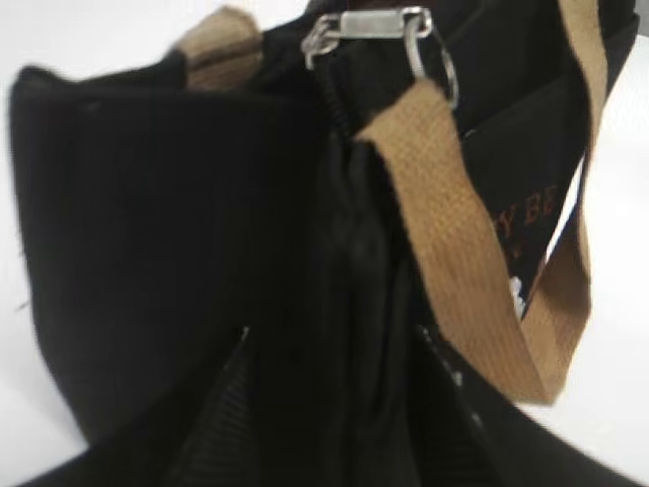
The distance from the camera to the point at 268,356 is 4.3 inches.
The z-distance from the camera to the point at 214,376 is 3.6 inches.
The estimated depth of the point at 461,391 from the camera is 3.4 inches.
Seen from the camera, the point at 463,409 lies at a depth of 3.2 inches.
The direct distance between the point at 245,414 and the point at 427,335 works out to 1.6 inches.
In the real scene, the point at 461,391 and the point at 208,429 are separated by 1.7 inches, point to point.
